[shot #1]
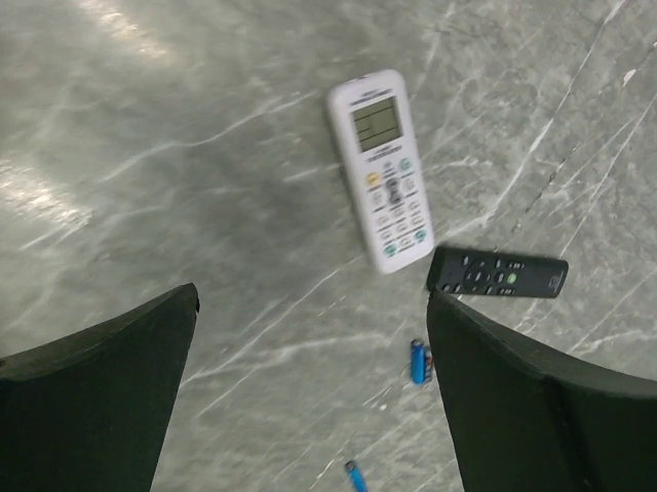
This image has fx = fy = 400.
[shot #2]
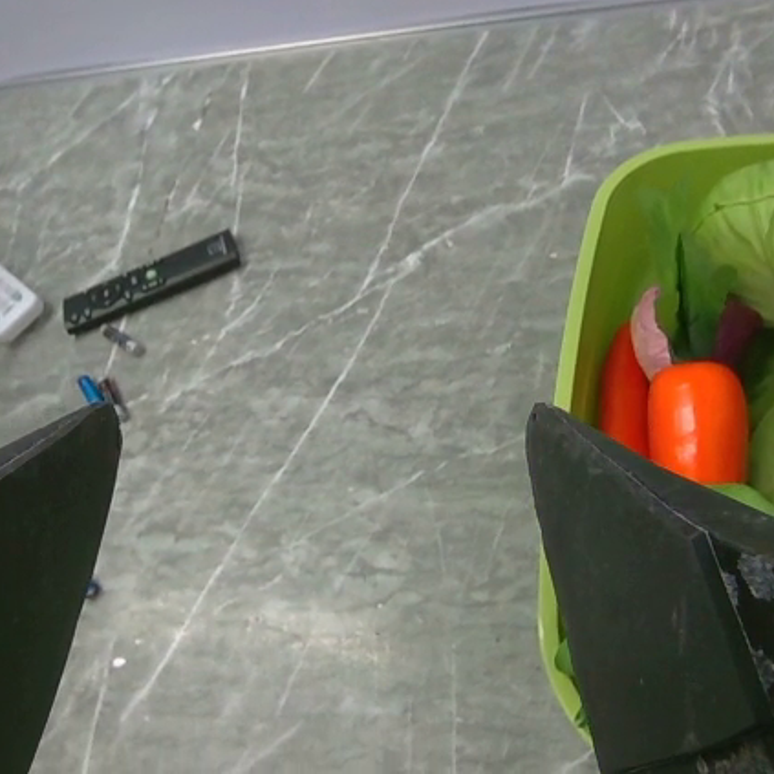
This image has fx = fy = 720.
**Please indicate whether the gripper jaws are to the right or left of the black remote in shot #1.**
left

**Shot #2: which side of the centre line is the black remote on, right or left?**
left

